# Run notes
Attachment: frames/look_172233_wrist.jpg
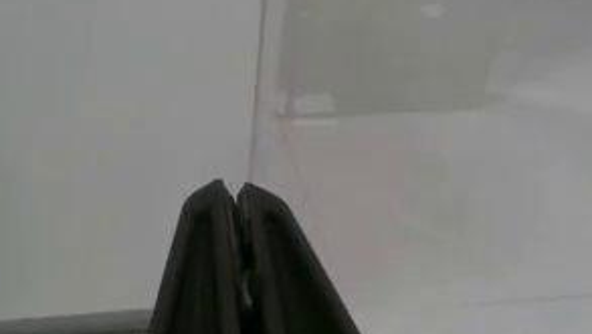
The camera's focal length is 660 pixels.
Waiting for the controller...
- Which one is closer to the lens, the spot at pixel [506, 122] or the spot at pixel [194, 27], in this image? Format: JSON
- {"estimate": "spot at pixel [194, 27]"}
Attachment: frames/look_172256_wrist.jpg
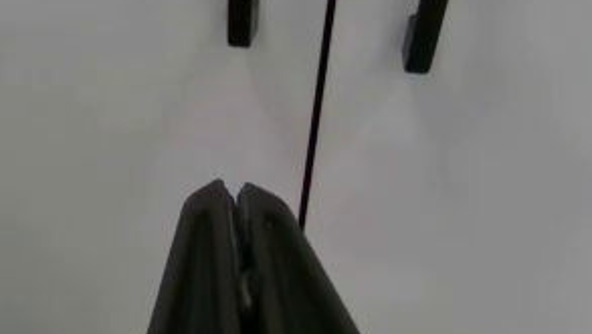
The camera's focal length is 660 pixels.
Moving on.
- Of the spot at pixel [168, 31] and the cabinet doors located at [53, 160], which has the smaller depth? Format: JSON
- {"estimate": "spot at pixel [168, 31]"}
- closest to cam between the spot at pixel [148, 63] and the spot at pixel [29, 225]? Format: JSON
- {"estimate": "spot at pixel [148, 63]"}
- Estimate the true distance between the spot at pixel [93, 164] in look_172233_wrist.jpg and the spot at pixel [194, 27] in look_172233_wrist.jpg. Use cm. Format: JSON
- {"estimate_cm": 16}
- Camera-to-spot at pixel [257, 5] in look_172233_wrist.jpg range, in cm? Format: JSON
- {"estimate_cm": 55}
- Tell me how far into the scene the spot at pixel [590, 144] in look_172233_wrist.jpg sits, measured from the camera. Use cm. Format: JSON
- {"estimate_cm": 130}
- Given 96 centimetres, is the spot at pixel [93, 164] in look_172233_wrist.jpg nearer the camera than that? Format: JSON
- {"estimate": true}
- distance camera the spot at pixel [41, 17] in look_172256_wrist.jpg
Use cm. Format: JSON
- {"estimate_cm": 31}
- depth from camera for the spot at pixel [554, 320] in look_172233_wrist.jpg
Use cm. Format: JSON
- {"estimate_cm": 96}
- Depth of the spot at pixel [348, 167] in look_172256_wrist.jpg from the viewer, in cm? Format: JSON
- {"estimate_cm": 35}
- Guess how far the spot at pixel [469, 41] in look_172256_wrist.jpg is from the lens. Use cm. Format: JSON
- {"estimate_cm": 30}
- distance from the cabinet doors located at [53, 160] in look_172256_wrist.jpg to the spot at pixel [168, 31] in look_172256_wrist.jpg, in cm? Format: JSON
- {"estimate_cm": 11}
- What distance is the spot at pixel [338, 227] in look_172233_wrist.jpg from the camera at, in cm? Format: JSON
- {"estimate_cm": 106}
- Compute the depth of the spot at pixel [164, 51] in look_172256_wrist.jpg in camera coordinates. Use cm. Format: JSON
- {"estimate_cm": 32}
